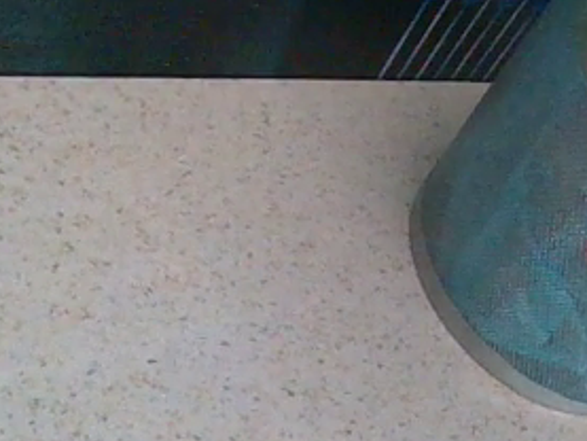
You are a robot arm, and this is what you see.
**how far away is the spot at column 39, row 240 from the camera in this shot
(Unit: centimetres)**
About 43.1 cm from the camera.

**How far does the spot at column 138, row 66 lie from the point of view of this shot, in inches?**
Around 20.4 in.

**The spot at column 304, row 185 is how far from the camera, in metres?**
Close to 0.526 m.

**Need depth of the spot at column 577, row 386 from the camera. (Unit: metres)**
It's 0.470 m away.

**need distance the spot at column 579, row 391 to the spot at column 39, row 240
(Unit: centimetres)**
Looks like 31.1 cm.

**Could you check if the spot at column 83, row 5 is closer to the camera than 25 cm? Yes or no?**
No.

